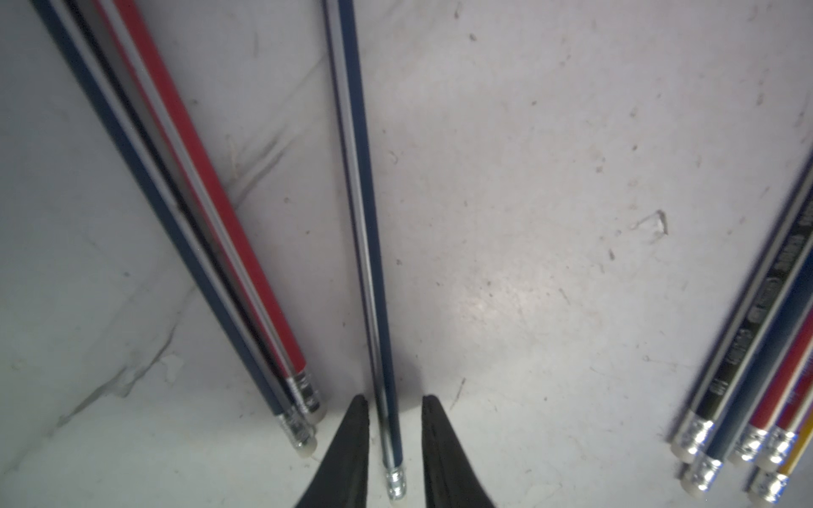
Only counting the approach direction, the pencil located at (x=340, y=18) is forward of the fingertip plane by twenty-one millimetres.
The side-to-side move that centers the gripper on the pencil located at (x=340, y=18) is fourteen millimetres left.
